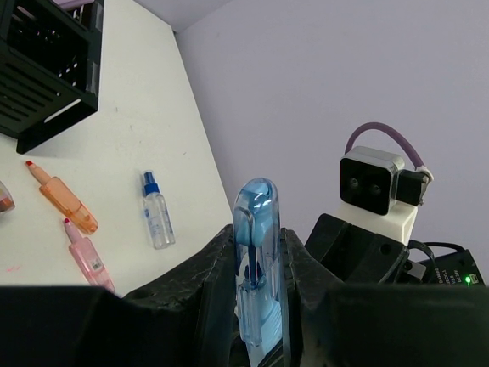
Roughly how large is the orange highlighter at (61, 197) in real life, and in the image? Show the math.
Actual size ≈ 11.2 cm
Opposite edges: (26, 162), (94, 230)
Size in the image = √((94 - 26)² + (230 - 162)²) = 96 px
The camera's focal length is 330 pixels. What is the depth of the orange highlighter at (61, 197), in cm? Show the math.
Depth = focal length · actual size / size in the image = 330 · 11.2 / 96 = 38.5 cm
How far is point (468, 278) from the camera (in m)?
0.26
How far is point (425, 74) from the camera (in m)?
0.70
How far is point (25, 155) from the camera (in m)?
0.40
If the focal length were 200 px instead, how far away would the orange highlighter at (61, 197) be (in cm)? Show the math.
Depth = focal length · actual size / size in the image = 200 · 11.2 / 96 = 23.3 cm
